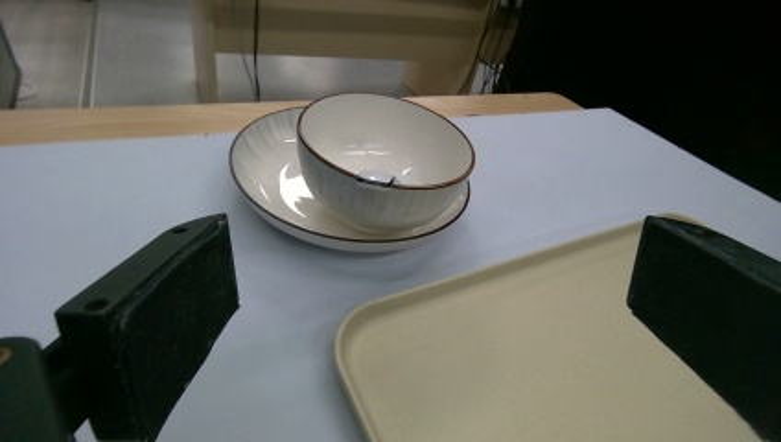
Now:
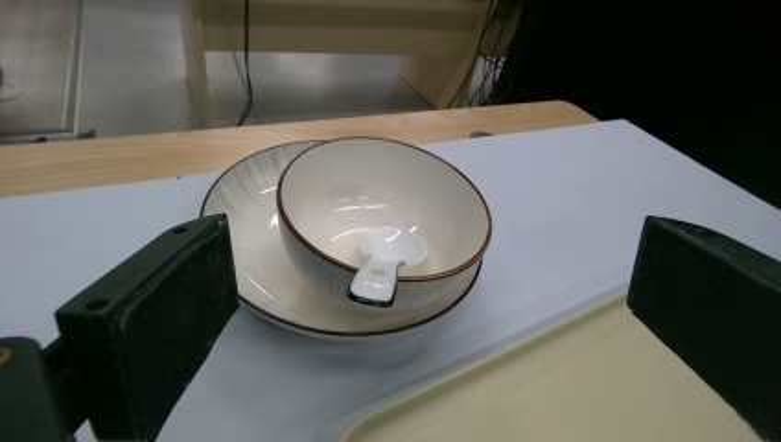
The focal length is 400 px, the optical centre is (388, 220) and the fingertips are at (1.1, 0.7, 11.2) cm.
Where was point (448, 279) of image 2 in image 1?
[437, 192]
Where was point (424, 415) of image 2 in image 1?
[416, 309]
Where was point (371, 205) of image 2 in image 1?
[374, 151]
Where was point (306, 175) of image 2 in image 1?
[320, 119]
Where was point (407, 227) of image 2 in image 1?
[403, 169]
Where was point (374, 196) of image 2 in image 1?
[377, 143]
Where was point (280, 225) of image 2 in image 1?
[300, 150]
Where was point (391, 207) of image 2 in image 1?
[390, 154]
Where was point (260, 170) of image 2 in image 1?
[278, 127]
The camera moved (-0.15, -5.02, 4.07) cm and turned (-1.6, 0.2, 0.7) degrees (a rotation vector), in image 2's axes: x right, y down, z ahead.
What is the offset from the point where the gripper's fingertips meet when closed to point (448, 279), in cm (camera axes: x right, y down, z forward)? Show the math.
Same point in image 1: (437, 192)
Lens distortion: small
Corrected for the turn = (437, 192) rotated by (1.6, -0.2, -0.7) degrees = (435, 180)
Shift in y = 180 - 279 = -99 px
Pixels from centre = 180 - 220 = -40 px
Depth = (focal length × move down - pixels from centre × move ahead) / shift = (400 × (-5.02) - (-40) × 4.07) / (-99) = (-2008 - (-162.8)) / (-99) = -1845.2 / (-99) = 18.6 cm
Right of the camera = (x - centre x) × depth / focal length = (448 - 388) × 18.6 / 400 = 2.8 cm
Down from the camera = (y - centre y) × depth / focal length = (279 - 220) × 18.6 / 400 = 2.7 cm
From the fingertips = (right, down, depth) - fingertips = (2.8, 2.7, 18.6) - (1.1, 0.7, 11.2) = (1.7, 2.0, 7.4) cm
Between the fingers? no
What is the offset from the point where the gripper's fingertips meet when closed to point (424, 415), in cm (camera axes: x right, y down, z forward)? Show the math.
Same point in image 1: (416, 309)
Lens distortion: small
Corrected for the turn = (416, 309) rotated by (1.6, -0.2, -0.7) degrees = (415, 297)
Shift in y = 297 - 415 = -118 px
Pixels from centre = 297 - 220 = 77 px
Depth = (focal length × move down - pixels from centre × move ahead) / shift = (400 × (-5.02) - 77 × 4.07) / (-118) = (-2008 - 313.39) / (-118) = -2321.39 / (-118) = 19.7 cm
Right of the camera = (x - centre x) × depth / focal length = (424 - 388) × 19.7 / 400 = 1.8 cm
Down from the camera = (y - centre y) × depth / focal length = (415 - 220) × 19.7 / 400 = 9.6 cm
From the fingertips = (right, down, depth) - fingertips = (1.8, 9.6, 19.7) - (1.1, 0.7, 11.2) = (0.7, 8.9, 8.5) cm
Between the fingers? no
